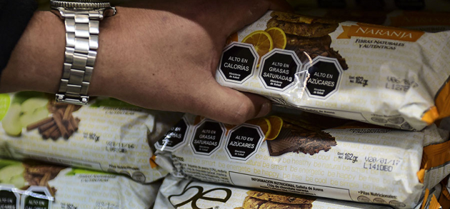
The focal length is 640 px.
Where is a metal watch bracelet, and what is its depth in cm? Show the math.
Position in the image: (79, 54)
Endpoints: (72, 103), (84, 10)
Apparent size = sqrt((84 - 72)^2 + (103 - 10)^2) = 94 px
Actual size: about 6.5 cm
Depth = focal length * actual size / apparent size = 640 * 6.5 / 94 = 44.3 cm
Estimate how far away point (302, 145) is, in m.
0.49
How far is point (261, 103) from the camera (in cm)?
49.4
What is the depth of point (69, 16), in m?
0.45
